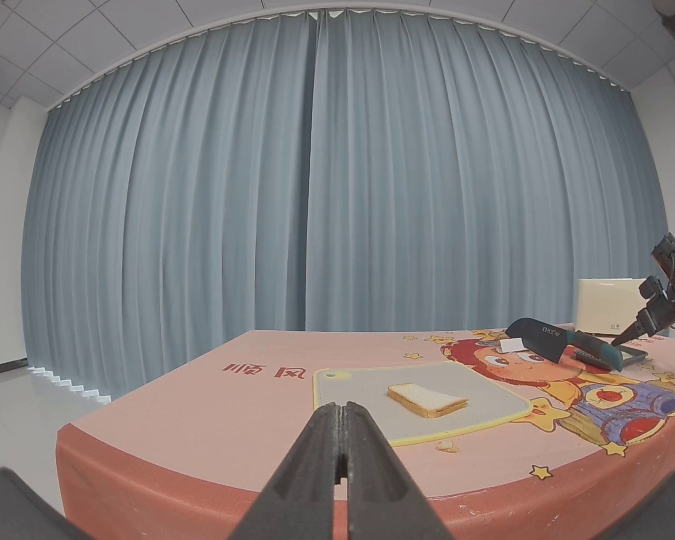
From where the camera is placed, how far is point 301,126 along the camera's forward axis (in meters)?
1.233

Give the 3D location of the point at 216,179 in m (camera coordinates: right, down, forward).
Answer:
(-0.669, -0.511, 1.253)

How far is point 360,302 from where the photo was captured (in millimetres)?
1206

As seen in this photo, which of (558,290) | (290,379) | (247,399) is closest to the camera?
(247,399)

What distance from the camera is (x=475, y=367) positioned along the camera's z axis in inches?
14.78

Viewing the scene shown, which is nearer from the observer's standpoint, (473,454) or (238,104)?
(473,454)

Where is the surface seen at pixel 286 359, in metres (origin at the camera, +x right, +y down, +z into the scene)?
(-0.097, 0.169, 0.441)

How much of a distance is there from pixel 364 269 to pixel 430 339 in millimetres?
651

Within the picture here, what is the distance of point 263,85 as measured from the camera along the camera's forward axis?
4.128ft

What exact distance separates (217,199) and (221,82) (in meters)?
0.851

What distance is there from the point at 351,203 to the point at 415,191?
33.5cm

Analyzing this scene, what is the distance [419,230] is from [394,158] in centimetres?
40.1

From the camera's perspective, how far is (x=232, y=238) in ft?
4.070

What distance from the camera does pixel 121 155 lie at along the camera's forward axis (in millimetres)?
1289

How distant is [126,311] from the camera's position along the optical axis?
126.0 cm

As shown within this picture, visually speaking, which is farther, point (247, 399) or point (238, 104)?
point (238, 104)

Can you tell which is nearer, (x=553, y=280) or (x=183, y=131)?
(x=553, y=280)

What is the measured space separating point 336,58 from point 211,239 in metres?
1.345

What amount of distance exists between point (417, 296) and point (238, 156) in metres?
1.219

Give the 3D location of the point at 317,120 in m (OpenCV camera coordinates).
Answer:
(-0.103, -0.812, 1.217)

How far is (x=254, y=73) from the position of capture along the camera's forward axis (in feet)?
4.227

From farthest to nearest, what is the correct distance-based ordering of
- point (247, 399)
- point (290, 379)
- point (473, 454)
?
1. point (290, 379)
2. point (247, 399)
3. point (473, 454)

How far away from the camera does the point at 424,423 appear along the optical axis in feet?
0.717
